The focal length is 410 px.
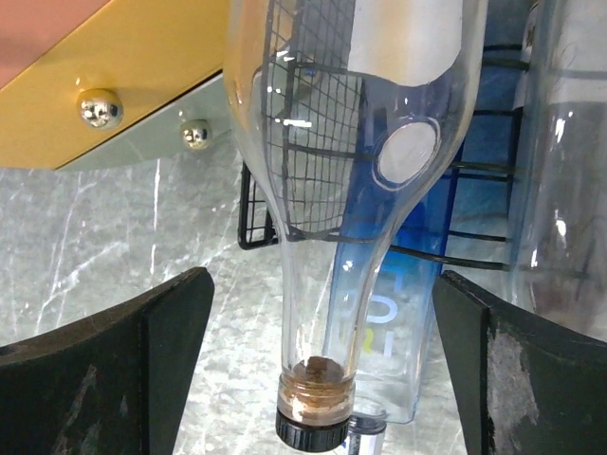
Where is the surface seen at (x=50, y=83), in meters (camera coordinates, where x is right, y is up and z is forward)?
(-0.125, 0.072, 0.214)

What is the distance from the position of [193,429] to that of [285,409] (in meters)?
0.302

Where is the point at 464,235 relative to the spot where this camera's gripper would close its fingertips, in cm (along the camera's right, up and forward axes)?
(10.6, 1.2, 13.0)

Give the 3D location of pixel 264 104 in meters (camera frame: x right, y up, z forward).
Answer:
(-0.012, 0.038, 0.129)

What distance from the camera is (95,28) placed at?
0.607ft

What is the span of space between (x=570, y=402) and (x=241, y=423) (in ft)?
1.208

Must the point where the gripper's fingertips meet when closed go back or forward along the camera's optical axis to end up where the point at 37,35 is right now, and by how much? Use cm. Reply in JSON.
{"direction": "forward", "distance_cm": 3.2}

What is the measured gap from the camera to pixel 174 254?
0.402 meters

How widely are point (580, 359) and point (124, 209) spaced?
0.430 meters

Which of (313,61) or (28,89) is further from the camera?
(28,89)

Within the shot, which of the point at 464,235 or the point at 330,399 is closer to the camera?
the point at 330,399

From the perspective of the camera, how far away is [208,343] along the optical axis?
0.391 meters

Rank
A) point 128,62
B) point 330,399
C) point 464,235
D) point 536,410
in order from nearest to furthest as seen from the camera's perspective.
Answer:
point 536,410, point 330,399, point 128,62, point 464,235

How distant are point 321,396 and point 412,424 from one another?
19.8 cm

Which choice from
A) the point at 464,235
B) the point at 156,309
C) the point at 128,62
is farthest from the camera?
the point at 464,235

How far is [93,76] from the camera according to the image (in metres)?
0.217

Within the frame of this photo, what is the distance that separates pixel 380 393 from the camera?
0.318 meters

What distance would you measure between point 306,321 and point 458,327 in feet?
0.183

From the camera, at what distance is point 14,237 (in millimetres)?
512

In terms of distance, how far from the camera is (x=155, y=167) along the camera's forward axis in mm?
405

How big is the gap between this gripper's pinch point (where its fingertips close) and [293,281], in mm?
11

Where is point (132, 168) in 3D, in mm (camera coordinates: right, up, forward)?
(-167, 58, 419)

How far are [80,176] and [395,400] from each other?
15.21 inches

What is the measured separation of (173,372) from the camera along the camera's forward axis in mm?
119

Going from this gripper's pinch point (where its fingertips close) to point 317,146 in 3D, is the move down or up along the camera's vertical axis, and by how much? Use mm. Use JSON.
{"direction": "up", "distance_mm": 43}

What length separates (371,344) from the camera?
31.7cm
